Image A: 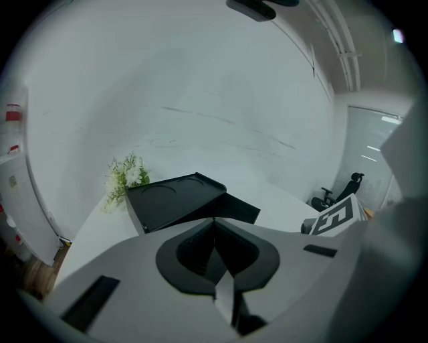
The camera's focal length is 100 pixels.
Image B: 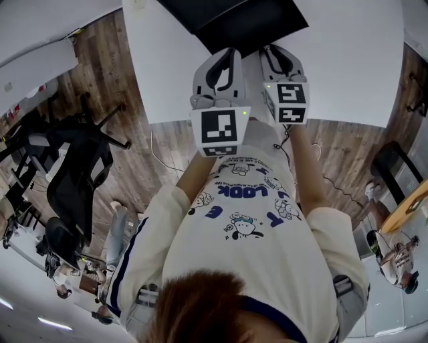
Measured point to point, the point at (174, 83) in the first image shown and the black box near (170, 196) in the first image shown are 43.1 cm apart.
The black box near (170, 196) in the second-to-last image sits 22.2 cm from the camera.
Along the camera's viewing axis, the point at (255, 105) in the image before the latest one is 48.2 cm out.
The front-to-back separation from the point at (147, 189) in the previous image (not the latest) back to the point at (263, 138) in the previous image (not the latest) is 35.0 cm.
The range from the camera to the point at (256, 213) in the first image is 23.9 cm.
